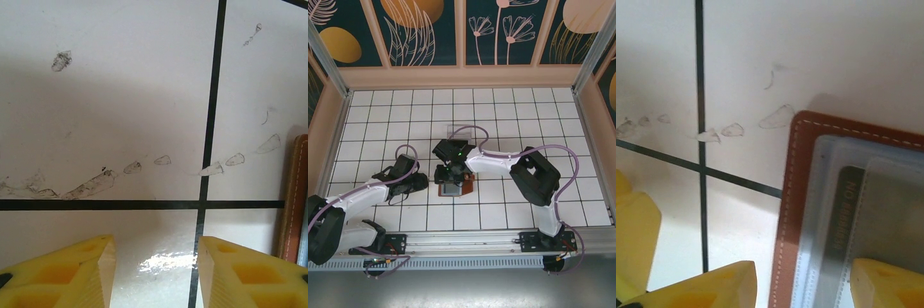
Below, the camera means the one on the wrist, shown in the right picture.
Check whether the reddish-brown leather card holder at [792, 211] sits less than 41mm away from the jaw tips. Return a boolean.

true

